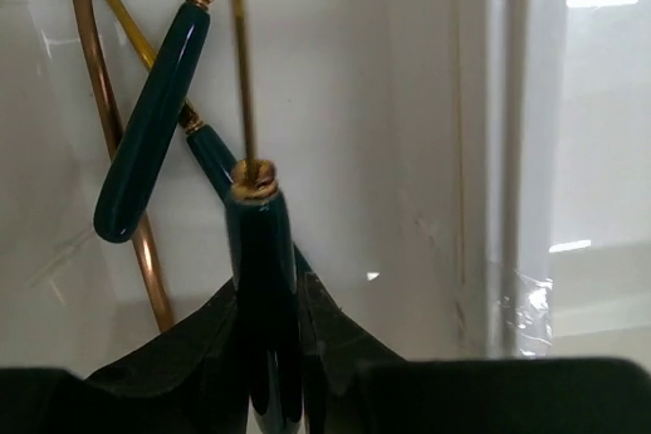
Turn the image a quarter turn anticlockwise: which of the teal handle at pixel x=140, y=157 or the brown handle at pixel x=83, y=6 is then nearer the left-hand edge?
Answer: the brown handle
Should a centred tool travel away from or towards the left side of the frame to grab the teal handle at pixel x=140, y=157?
Answer: towards
To slide the teal handle at pixel x=140, y=157 toward the centre of the photo, which side of it should you push on, right or left?
Answer: left
